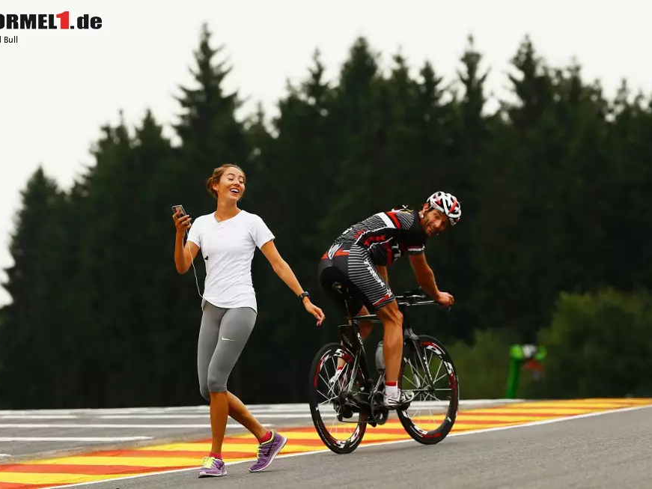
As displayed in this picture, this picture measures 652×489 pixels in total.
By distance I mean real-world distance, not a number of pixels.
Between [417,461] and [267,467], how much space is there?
1158 mm

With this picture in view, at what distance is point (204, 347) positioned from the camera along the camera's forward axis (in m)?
18.2

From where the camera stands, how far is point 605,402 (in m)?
30.9

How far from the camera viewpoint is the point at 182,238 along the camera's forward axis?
58.9 ft

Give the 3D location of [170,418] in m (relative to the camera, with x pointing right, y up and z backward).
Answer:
(-1.78, -1.98, -31.16)

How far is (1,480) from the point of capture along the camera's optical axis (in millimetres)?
20069

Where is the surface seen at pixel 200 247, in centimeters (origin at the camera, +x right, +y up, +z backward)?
(-85, -2, -1853)

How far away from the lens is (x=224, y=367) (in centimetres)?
1806

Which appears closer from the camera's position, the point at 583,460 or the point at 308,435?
the point at 583,460

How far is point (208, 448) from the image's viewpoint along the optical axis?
23.7m

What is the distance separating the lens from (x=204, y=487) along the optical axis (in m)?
16.9

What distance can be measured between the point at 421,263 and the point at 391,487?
16.6ft

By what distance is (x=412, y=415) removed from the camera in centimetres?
2075

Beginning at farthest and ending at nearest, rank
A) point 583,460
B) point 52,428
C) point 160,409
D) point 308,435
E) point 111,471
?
point 160,409 → point 52,428 → point 308,435 → point 111,471 → point 583,460

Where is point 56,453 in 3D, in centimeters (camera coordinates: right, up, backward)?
(-234, -181, -2372)

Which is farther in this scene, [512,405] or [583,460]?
[512,405]

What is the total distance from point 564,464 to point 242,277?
267 cm

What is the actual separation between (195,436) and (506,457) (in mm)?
8318

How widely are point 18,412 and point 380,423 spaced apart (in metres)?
18.5

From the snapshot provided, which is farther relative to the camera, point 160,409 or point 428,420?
point 160,409

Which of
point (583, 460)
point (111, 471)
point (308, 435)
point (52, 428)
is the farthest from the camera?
point (52, 428)

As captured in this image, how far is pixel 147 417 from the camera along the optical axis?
32.1m

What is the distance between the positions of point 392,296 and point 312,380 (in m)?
1.05
